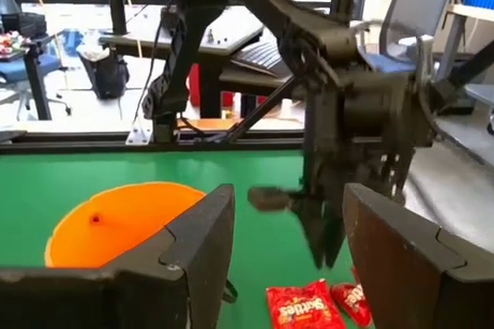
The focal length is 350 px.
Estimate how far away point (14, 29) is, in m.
1.927
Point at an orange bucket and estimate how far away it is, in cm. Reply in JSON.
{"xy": [111, 222], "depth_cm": 38.8}
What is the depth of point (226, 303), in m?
0.440
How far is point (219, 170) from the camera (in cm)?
71.0
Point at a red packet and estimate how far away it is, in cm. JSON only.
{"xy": [302, 308], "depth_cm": 42.7}
